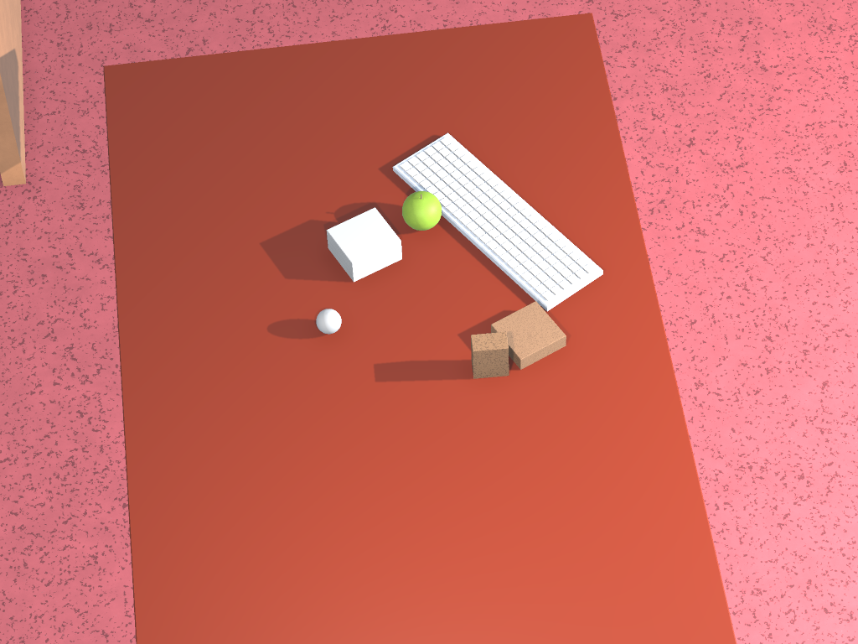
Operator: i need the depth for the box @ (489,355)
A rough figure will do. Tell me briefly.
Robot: About 4.3 metres.
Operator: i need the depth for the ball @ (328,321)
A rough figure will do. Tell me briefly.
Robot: About 4.4 metres.
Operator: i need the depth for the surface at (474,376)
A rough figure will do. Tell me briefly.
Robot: About 4.4 metres.
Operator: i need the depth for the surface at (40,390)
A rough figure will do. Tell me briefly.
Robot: About 5.5 metres.
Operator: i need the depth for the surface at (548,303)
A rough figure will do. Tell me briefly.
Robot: About 4.4 metres.
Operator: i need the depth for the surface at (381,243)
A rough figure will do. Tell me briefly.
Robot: About 4.5 metres.
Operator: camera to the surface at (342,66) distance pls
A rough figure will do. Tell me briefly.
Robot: The depth is 4.8 metres.
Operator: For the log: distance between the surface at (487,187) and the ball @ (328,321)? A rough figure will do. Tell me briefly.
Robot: 0.4 metres or so.
